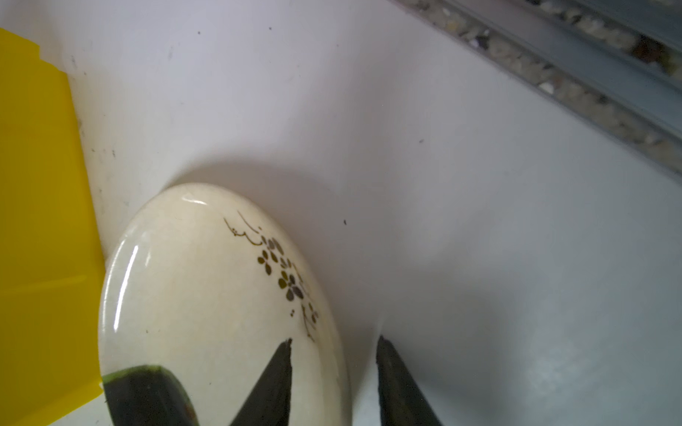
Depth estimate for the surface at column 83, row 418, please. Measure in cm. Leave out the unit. 17.8
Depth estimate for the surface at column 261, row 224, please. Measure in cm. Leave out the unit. 10.7
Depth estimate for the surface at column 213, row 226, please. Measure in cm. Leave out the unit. 11.7
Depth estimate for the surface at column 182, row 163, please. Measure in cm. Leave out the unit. 13.6
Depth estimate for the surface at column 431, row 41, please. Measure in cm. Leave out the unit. 9.0
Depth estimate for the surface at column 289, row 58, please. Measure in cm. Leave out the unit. 11.0
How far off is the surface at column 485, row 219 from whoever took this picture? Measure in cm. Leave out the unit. 8.4
